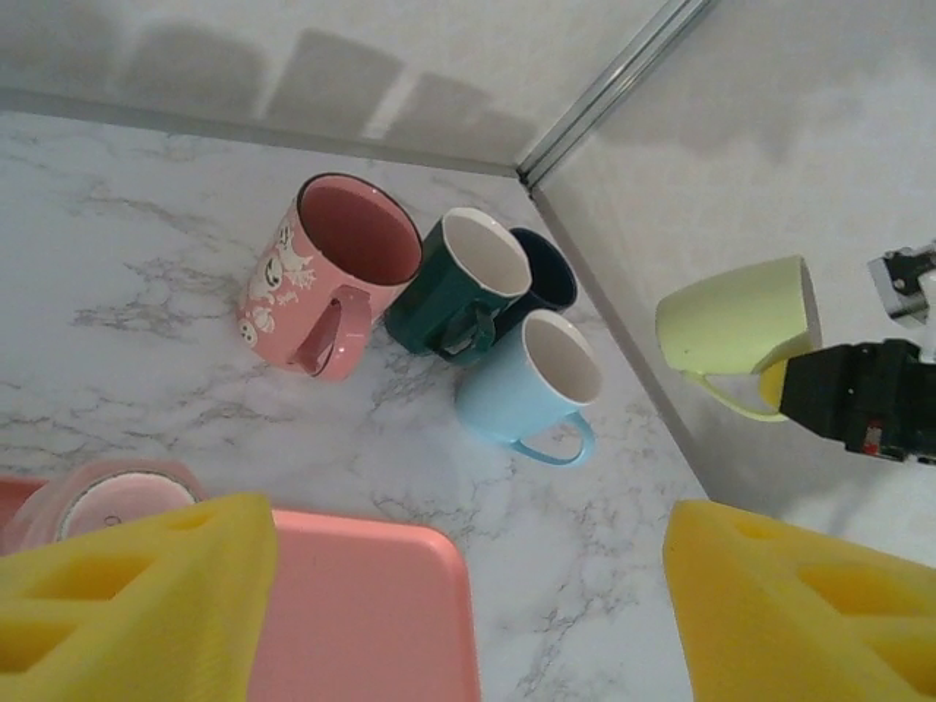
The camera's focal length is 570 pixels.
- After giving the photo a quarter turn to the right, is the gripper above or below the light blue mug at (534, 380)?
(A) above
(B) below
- A
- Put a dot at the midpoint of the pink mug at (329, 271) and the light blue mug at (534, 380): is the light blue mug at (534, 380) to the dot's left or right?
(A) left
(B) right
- B
